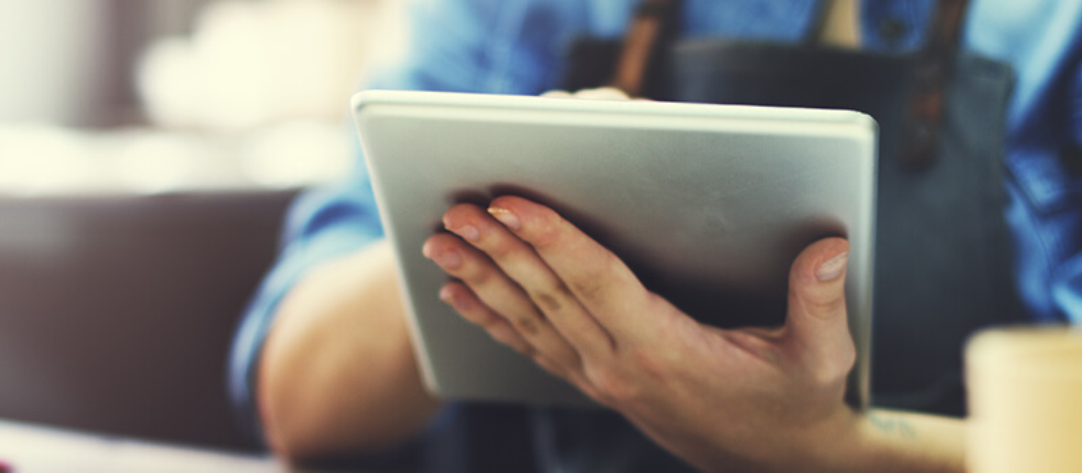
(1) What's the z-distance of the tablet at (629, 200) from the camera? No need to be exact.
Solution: Looks like 54cm.
